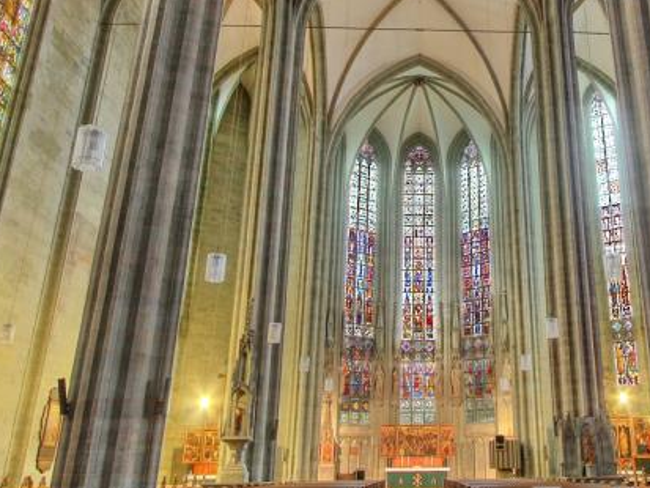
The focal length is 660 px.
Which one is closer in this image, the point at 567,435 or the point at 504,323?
the point at 567,435

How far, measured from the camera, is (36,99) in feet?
48.5

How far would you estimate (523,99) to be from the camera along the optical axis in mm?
21960

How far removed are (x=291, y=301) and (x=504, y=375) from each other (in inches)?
321

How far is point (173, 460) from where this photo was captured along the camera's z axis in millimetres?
22395

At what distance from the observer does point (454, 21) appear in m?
21.7

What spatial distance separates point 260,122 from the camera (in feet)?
52.9

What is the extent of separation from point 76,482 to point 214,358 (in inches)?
630

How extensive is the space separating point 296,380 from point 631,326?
37.5ft

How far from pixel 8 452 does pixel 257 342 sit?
204 inches

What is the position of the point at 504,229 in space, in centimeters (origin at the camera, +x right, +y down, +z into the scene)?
(688, -56, 2461)

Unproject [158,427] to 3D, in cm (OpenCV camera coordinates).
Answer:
(-176, 198, 791)

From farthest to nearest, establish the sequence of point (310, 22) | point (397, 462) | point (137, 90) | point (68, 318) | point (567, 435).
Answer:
1. point (397, 462)
2. point (310, 22)
3. point (68, 318)
4. point (567, 435)
5. point (137, 90)

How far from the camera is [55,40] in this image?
15.5 m

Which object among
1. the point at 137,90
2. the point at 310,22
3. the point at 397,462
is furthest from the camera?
the point at 397,462

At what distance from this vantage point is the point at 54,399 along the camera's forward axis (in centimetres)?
1557

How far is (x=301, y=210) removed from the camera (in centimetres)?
2434

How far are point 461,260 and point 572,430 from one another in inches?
571

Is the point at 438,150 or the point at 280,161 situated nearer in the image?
the point at 280,161

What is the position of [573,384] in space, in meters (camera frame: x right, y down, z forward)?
(5.52, 3.14, 14.26)

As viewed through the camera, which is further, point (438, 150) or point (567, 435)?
point (438, 150)

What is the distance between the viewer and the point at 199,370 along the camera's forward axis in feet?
75.6

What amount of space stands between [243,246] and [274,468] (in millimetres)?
4949
